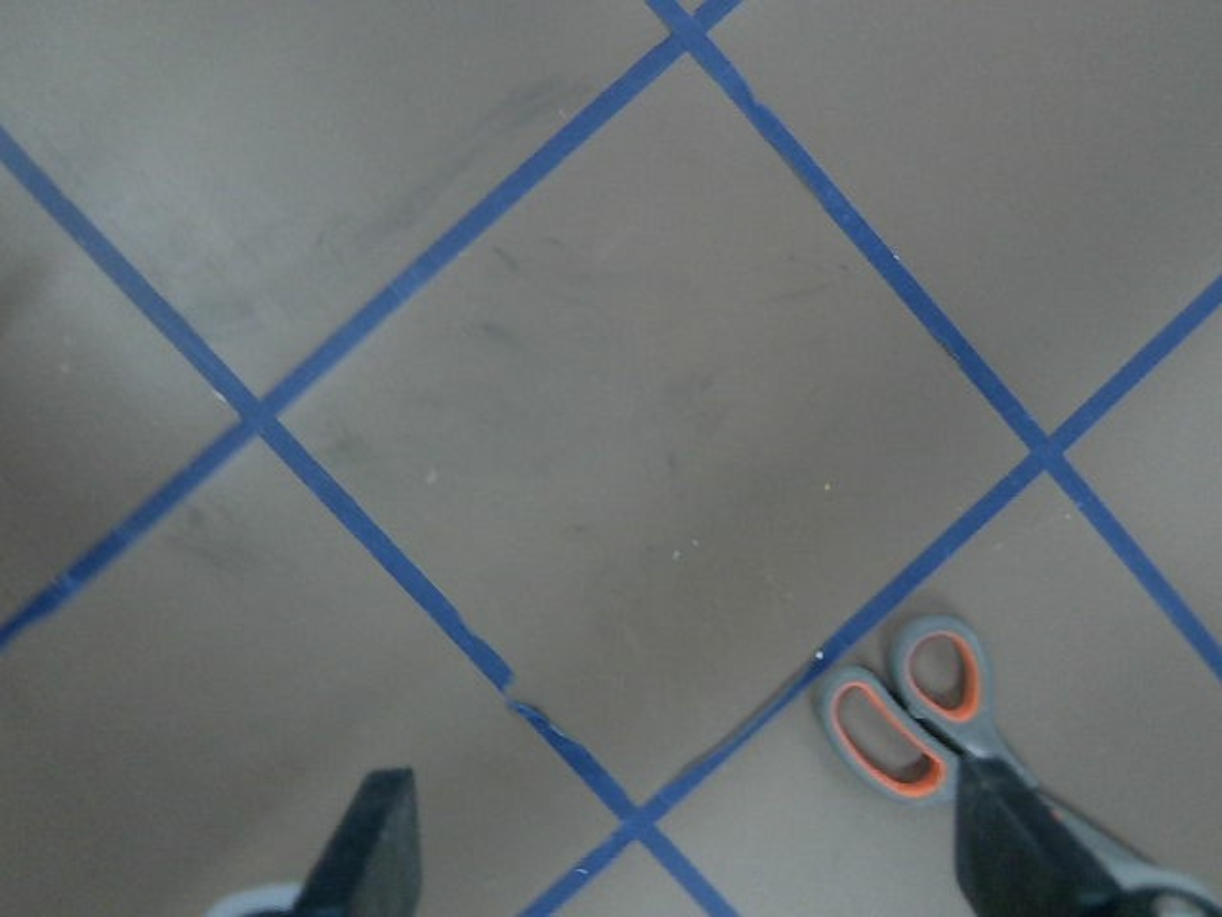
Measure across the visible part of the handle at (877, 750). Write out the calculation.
Real size ≈ 3.2 cm
Endpoints: (858, 771), (910, 718)
Size in the image = √((910 - 858)² + (771 - 718)²) = 74 px
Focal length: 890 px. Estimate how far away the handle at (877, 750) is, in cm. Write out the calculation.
Depth = focal length × real size / size in the image = 890 × 3.2 / 74 = 38.5 cm
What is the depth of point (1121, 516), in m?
0.389
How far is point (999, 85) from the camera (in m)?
0.374
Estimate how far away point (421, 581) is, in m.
0.372
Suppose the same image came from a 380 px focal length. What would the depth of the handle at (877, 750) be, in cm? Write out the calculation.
Depth = focal length × real size / size in the image = 380 × 3.2 / 74 = 16.4 cm
